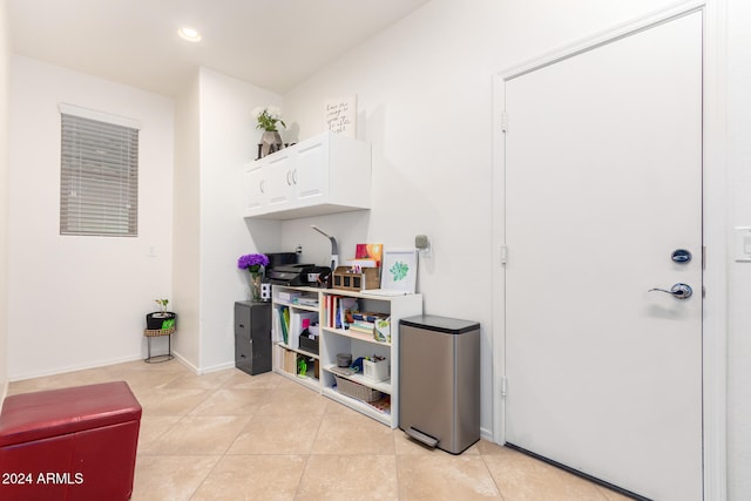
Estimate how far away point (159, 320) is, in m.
3.633
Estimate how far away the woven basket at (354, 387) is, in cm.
255.1
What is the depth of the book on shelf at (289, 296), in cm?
326.6
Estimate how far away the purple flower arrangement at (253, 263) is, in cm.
348.6
